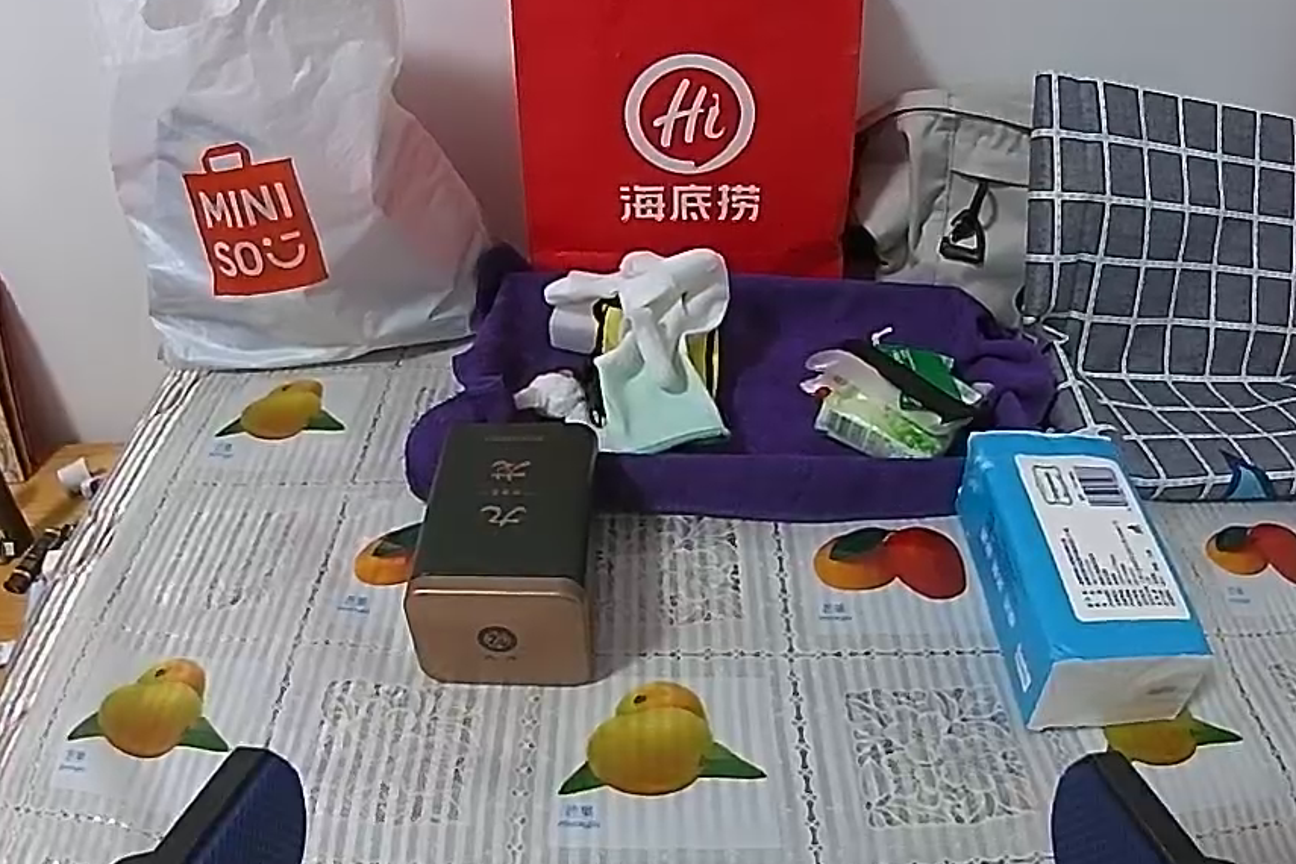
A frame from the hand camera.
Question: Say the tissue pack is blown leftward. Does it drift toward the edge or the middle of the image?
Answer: the middle

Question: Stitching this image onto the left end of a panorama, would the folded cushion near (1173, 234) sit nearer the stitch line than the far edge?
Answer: yes

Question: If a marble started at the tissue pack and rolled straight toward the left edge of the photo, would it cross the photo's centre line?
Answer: yes

